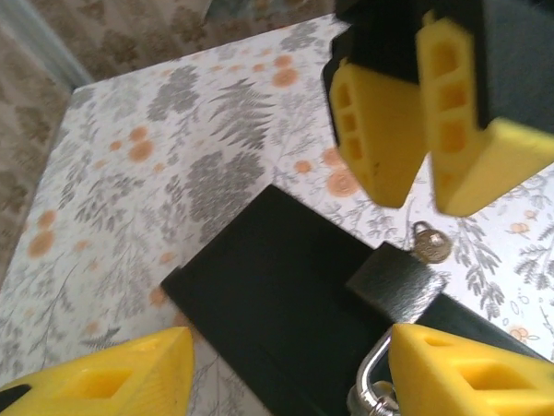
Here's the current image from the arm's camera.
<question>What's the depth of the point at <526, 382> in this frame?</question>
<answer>about 6.1 centimetres</answer>
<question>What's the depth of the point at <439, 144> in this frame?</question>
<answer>about 11.3 centimetres</answer>
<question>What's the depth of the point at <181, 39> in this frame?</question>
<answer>about 67.6 centimetres</answer>
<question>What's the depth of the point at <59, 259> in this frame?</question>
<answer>about 45.9 centimetres</answer>
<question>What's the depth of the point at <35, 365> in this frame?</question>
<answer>about 38.6 centimetres</answer>
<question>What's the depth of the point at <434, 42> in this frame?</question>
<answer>about 10.5 centimetres</answer>
